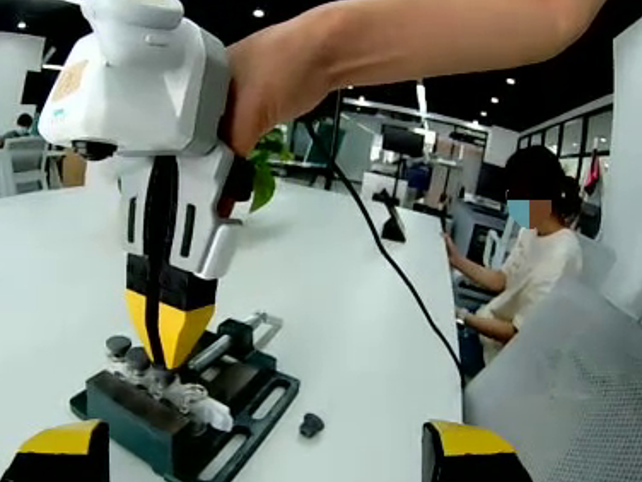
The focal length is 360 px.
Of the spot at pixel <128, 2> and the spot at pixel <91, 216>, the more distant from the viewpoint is the spot at pixel <91, 216>.
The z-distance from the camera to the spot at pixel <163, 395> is 19.9 centimeters.
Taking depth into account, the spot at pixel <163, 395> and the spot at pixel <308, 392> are 14.8 centimeters apart.
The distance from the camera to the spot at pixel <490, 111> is 576.1 centimeters.
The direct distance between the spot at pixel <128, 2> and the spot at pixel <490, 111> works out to 687.8 centimeters.
